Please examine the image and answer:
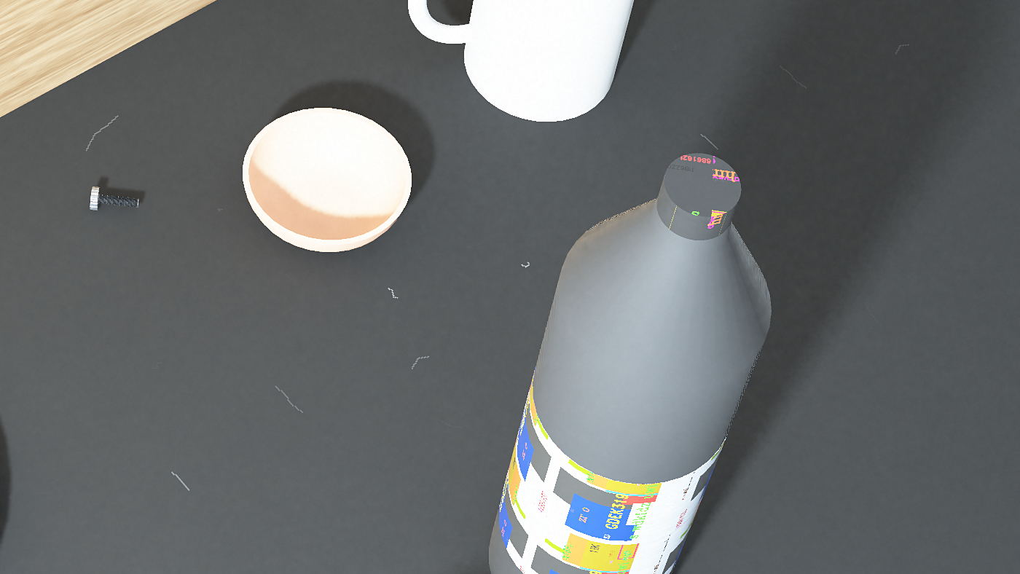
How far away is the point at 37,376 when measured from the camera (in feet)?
4.063

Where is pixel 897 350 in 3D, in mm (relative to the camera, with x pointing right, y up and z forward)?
(202, -33, 1314)

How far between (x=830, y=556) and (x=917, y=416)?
0.099m

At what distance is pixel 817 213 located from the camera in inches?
53.44

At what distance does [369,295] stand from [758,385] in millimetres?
204

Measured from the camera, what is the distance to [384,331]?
50.38 inches

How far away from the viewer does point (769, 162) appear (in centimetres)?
137.2

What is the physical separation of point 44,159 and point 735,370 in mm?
457

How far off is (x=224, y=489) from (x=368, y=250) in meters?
0.160

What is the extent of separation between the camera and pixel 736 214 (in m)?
1.350

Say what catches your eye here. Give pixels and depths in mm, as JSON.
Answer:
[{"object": "bowl", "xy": [326, 179], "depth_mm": 1322}, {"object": "bottle", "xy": [634, 384], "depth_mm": 1006}]

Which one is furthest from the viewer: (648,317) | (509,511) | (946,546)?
(946,546)

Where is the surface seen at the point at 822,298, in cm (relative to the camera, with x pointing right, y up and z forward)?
(16.4, -0.6, 132.7)

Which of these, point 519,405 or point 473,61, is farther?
point 473,61

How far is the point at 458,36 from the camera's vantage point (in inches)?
53.41

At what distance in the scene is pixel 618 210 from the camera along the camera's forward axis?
4.400 feet

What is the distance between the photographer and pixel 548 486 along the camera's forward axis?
1100 mm

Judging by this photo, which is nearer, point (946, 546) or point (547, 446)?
point (547, 446)
